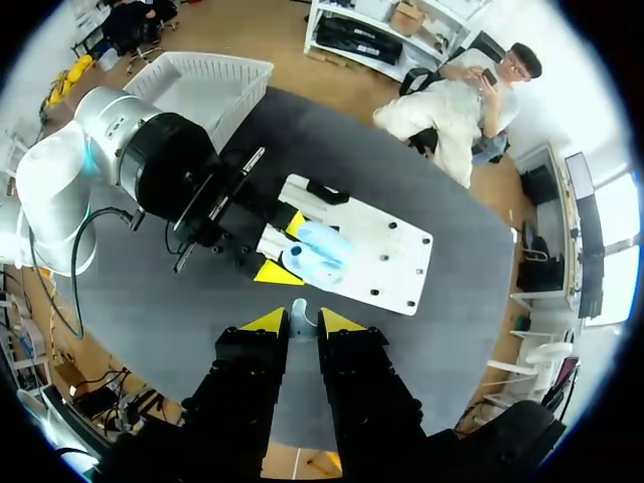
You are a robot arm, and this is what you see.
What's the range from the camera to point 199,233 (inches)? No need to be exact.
Around 6 in
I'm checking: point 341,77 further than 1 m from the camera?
Yes
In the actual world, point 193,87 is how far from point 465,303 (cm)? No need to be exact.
Around 81 cm
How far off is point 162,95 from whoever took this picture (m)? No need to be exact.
Around 0.35 m
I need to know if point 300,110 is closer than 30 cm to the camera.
No
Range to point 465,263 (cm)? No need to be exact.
Around 38 cm
